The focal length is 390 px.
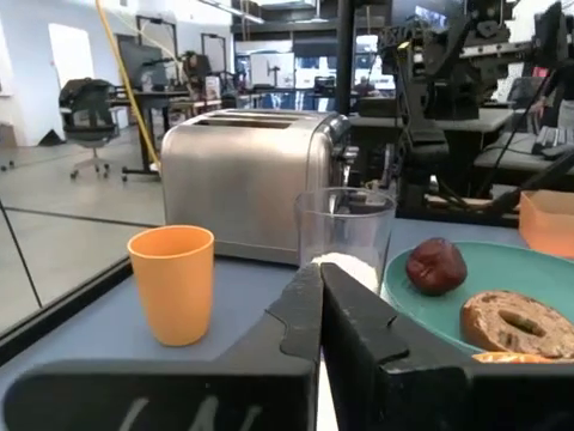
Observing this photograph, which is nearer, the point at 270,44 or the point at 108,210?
the point at 108,210

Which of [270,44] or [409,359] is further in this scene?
[270,44]

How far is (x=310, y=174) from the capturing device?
19.53 inches

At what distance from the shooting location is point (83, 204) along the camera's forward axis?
10.567ft

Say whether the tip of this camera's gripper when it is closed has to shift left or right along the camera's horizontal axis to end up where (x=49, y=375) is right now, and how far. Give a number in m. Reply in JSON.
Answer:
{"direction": "left", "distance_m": 0.031}

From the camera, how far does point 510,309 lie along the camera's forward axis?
384mm

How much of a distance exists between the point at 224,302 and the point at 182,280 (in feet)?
0.358

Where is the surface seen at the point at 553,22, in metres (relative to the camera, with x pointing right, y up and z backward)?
(0.306, 0.222, -0.442)

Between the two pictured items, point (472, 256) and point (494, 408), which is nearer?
point (494, 408)

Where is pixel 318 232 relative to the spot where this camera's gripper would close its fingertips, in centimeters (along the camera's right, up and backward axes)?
(1.7, 0.5, -21.2)

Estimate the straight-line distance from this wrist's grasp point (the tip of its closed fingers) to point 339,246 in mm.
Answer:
213

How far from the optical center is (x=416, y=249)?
466mm

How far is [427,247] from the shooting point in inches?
17.94

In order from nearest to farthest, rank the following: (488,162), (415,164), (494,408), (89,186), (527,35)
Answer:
(494,408) → (527,35) → (415,164) → (488,162) → (89,186)

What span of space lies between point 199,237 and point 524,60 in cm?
43.1

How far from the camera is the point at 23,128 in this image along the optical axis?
4.526 metres

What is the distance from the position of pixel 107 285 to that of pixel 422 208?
1.898 ft

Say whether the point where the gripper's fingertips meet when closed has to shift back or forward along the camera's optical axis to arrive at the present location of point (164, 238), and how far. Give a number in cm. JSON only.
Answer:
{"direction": "forward", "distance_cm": 30.6}

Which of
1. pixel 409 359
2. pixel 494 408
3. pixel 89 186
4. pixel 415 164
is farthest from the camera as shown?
pixel 89 186

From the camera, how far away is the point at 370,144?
3.651 ft

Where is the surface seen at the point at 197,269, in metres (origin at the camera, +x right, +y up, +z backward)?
(-0.086, -0.052, -0.372)

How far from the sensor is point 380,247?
1.082 ft

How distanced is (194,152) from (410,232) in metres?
0.405

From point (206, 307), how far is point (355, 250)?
0.172m

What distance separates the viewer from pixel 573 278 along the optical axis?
1.529 ft

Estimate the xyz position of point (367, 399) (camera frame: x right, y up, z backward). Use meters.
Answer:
(0.014, -0.032, -0.067)

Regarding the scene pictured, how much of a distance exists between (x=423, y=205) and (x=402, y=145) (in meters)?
0.136
